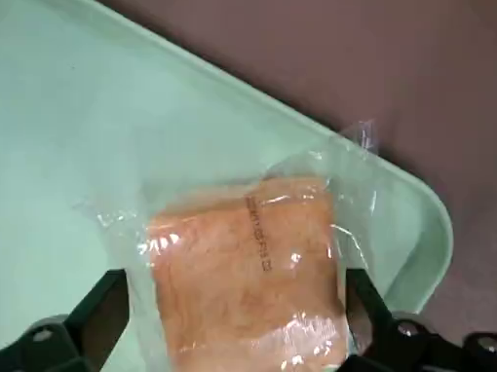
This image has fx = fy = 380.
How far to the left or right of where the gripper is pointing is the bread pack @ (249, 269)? right 0.5 cm
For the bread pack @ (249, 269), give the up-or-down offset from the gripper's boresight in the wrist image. up 0.6 cm
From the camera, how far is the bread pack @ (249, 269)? 14.6 cm
